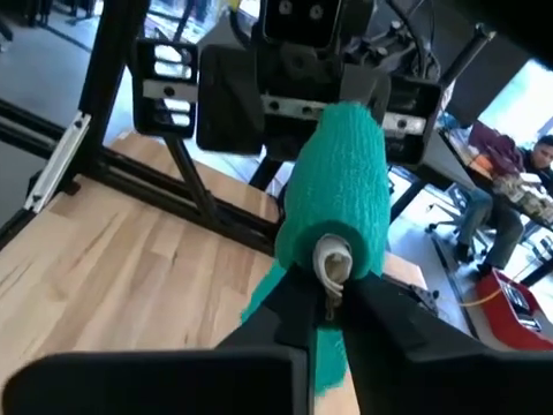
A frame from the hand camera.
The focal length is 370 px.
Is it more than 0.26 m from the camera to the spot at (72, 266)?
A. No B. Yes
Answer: B.
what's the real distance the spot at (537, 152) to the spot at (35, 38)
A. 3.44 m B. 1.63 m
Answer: A.
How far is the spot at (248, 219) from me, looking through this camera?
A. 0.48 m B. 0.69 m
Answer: B.
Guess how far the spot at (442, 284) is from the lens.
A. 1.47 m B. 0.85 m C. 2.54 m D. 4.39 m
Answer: C.
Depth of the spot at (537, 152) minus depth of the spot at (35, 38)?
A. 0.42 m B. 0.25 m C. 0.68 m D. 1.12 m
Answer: A.
